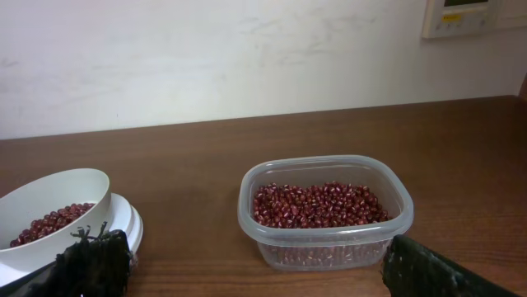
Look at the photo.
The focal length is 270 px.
To aim at the container at <323, 248>, where should the TCP go, across and up or down? right: 54 mm, then down: 107 mm
Which way is the bowl at <77, 186> from the fingertips, left or right, and how far? left: 225 mm
How far must the jaws travel forward to reach the level of the container at <323, 248>? approx. 106 mm
